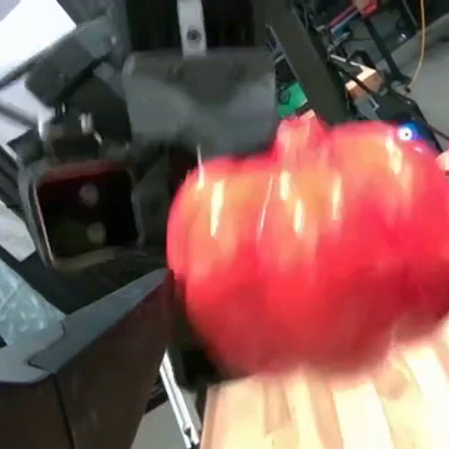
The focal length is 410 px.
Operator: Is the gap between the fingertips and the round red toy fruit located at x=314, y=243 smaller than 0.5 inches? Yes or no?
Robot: No.
